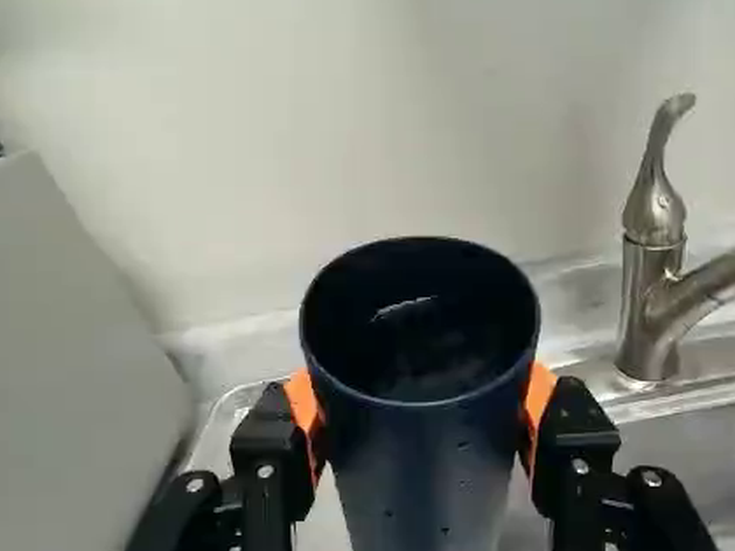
Q: Is the separation between the spot at column 678, row 322 and the camera under 0.7 m?
a: Yes
b: No
A: a: Yes
Q: Is the separation between the faucet near column 653, row 296 and the camera under 0.2 m?
a: No
b: Yes
A: a: No
Q: Is the separation between the spot at column 224, row 179 and the camera under 0.6 m?
a: No
b: Yes
A: b: Yes
Q: Is the separation between the spot at column 83, row 347 and the camera under 0.5 m?
a: Yes
b: No
A: a: Yes
Q: Is the separation between the spot at column 266, row 280 and the camera under 1 m?
a: Yes
b: No
A: a: Yes
Q: Is the separation between the spot at column 524, row 212 and the camera under 0.76 m?
a: Yes
b: No
A: a: Yes
Q: 0.1 m — is the spot at column 643, row 436 closer than that to the camera?
a: Yes
b: No
A: b: No
